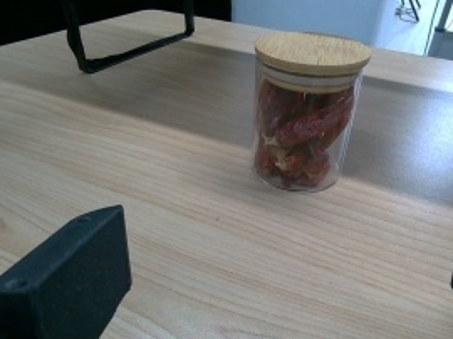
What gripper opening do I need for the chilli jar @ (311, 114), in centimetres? around 6.1 centimetres
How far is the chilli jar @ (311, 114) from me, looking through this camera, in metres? around 0.215 metres
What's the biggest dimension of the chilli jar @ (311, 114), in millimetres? around 100 millimetres
